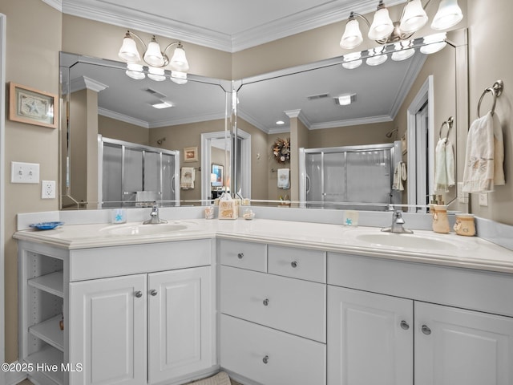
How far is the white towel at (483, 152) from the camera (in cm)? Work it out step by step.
Edge pixels: (487, 112), (487, 192)
True size: about 34.5 cm
Size in the image = 192 - 112 = 80 px
Focal length: about 250 px
Depth = focal length * true size / size in the image = 250 * 34.5 / 80 = 107.8 cm
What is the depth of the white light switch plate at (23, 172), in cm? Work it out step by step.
Edge pixels: (10, 172), (39, 172)
True size: about 17.3 cm
Size in the image = 39 - 10 = 29 px
Depth = focal length * true size / size in the image = 250 * 17.3 / 29 = 149.1 cm
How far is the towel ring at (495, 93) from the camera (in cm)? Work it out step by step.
Edge pixels: (495, 81), (479, 117)
True size: about 17.2 cm
Size in the image = sqrt((495 - 479)^2 + (117 - 81)^2) = 39 px
Depth = focal length * true size / size in the image = 250 * 17.2 / 39 = 110.3 cm
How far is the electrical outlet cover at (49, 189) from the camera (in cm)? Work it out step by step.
Edge pixels: (48, 180), (48, 199)
True size: about 12.2 cm
Size in the image = 199 - 180 = 19 px
Depth = focal length * true size / size in the image = 250 * 12.2 / 19 = 160.5 cm
